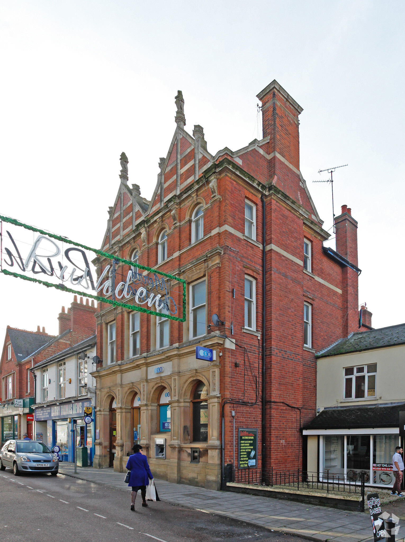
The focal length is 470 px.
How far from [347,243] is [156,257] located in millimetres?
9650

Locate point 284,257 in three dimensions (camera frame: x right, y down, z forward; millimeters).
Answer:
(3266, -535, 18703)

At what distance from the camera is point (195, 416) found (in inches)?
672

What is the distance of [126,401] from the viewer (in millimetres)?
21047

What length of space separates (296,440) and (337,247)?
33.6ft

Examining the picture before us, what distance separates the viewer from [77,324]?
36125 millimetres

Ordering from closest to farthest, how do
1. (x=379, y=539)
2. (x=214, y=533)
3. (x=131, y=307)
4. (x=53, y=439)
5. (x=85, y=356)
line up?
(x=379, y=539) < (x=214, y=533) < (x=131, y=307) < (x=85, y=356) < (x=53, y=439)

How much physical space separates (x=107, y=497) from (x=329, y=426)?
323 inches

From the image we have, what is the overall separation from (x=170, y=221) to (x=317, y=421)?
992 centimetres

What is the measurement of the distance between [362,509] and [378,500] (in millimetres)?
4890

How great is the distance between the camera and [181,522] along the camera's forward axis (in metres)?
10.2

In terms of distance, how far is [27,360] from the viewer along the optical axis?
1478 inches

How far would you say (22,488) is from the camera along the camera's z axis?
15164 millimetres

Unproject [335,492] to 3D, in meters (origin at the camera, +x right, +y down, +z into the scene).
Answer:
(3.72, 6.22, 13.23)

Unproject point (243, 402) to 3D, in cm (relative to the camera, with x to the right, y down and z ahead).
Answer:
(138, 441, 1588)

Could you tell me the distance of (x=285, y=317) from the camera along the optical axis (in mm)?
18156

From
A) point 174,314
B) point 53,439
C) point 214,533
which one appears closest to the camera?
point 214,533

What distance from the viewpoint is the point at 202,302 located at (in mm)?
17562

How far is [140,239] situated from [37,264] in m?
9.73

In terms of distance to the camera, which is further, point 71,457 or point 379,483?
point 71,457

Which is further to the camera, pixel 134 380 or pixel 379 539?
pixel 134 380

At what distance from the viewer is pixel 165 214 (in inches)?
799

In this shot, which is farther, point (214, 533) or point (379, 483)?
point (379, 483)
